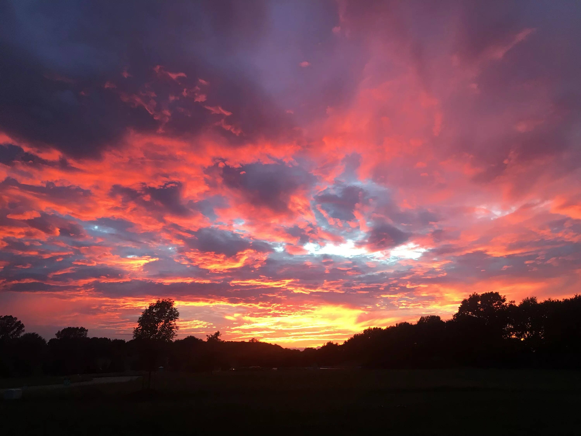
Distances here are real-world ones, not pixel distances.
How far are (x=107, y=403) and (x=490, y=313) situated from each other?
7831cm

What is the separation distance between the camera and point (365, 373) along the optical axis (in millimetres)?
54656

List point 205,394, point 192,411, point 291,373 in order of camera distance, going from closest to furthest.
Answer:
1. point 192,411
2. point 205,394
3. point 291,373

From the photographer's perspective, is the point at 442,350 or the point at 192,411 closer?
the point at 192,411

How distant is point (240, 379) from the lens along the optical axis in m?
43.9

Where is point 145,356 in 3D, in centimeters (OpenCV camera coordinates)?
(-1379, 1314, 3281)

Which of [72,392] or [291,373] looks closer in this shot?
[72,392]

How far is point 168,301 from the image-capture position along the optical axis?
33031 mm

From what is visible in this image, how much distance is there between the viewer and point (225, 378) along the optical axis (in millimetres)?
46531

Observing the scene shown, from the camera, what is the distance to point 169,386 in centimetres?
3578

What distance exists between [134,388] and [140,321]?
863 centimetres

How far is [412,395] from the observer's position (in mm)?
27828

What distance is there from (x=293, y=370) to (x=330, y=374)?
24455 mm

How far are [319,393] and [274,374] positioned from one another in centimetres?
2829

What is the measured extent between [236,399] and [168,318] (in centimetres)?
1041

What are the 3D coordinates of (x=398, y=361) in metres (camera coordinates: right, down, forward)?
(23.66, 31.28, 75.56)

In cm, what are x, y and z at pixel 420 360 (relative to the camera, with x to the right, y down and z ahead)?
(2742, 3008, 7306)

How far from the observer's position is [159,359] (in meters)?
34.2

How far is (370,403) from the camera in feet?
77.3

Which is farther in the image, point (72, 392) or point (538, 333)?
point (538, 333)

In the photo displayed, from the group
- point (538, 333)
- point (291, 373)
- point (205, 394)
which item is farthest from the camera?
point (538, 333)

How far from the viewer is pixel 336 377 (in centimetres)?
4775

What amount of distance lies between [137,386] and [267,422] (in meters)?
26.5
